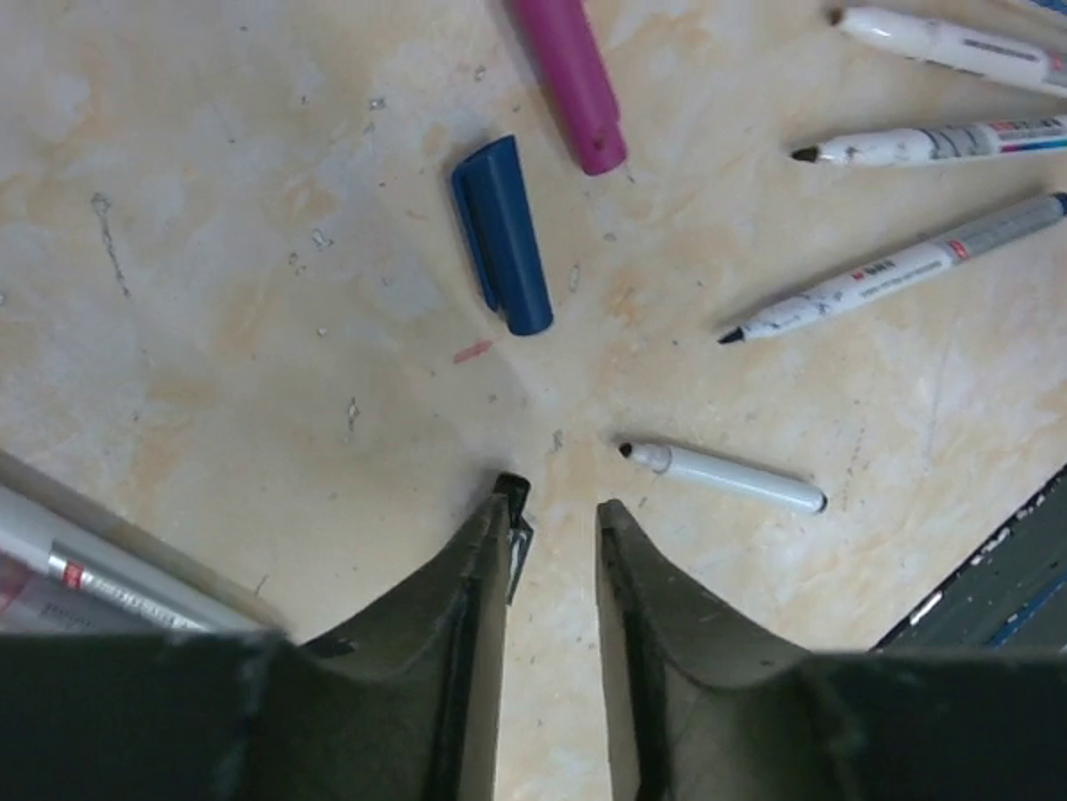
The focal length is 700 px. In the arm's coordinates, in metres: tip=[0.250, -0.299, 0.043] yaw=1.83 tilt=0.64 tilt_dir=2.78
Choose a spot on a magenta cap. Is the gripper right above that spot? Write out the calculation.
Magenta cap: pixel (602, 138)
Going straight down, the gripper lands at: (502, 460)
Gap right in the image: about 0.020 m
Gap up in the image: about 0.076 m
Image right, in the arm's axes = (cos(yaw), sin(yaw)) = (cos(1.83), sin(1.83)) = (-0.256, 0.967)
Image up, in the arm's axes = (-sin(yaw), cos(yaw)) = (-0.967, -0.256)
Move = gap right * image right + gap up * image up = 0.020 * (-0.256, 0.967) + 0.076 * (-0.967, -0.256) = (-0.079, 0.000) m
Goal = tip + move = (0.250, -0.299) + (-0.079, 0.000) = (0.171, -0.299) m
Length of the move = sqrt((-0.079)^2 + 0.000^2) = 0.079 m
Lined up (within 0.02 m)? 0.079 >= 0.02, so no
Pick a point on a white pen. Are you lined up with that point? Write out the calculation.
White pen: pixel (966, 241)
Going straight down, the gripper lands at: (502, 460)
Gap right in the image: about 0.146 m
Gap up in the image: about 0.049 m
Image right, in the arm's axes = (cos(yaw), sin(yaw)) = (cos(1.83), sin(1.83)) = (-0.256, 0.967)
Image up, in the arm's axes = (-sin(yaw), cos(yaw)) = (-0.967, -0.256)
Move = gap right * image right + gap up * image up = 0.146 * (-0.256, 0.967) + 0.049 * (-0.967, -0.256) = (-0.085, 0.129) m
Goal = tip + move = (0.250, -0.299) + (-0.085, 0.129) = (0.165, -0.170) m
Length of the move = sqrt((-0.085)^2 + 0.129^2) = 0.154 m
Lined up (within 0.02 m)? 0.154 >= 0.02, so no
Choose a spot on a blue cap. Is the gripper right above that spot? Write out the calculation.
Blue cap: pixel (491, 197)
Going straight down, the gripper lands at: (502, 460)
Gap right in the image: about -0.004 m
Gap up in the image: about 0.065 m
Image right, in the arm's axes = (cos(yaw), sin(yaw)) = (cos(1.83), sin(1.83)) = (-0.256, 0.967)
Image up, in the arm's axes = (-sin(yaw), cos(yaw)) = (-0.967, -0.256)
Move = gap right * image right + gap up * image up = -0.004 * (-0.256, 0.967) + 0.065 * (-0.967, -0.256) = (-0.062, -0.021) m
Goal = tip + move = (0.250, -0.299) + (-0.062, -0.021) = (0.188, -0.320) m
Length of the move = sqrt((-0.062)^2 + (-0.021)^2) = 0.065 m
Lined up (within 0.02 m)? 0.065 >= 0.02, so no
